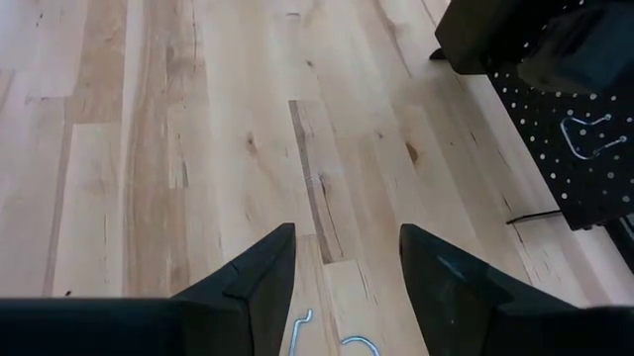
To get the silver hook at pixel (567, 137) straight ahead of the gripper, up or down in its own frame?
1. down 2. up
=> 1
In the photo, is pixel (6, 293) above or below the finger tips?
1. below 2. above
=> 1
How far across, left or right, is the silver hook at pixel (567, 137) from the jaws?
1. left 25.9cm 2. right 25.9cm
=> 2
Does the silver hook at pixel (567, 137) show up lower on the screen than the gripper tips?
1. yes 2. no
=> 2
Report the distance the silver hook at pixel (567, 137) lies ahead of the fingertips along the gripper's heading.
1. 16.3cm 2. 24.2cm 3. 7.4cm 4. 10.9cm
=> 2
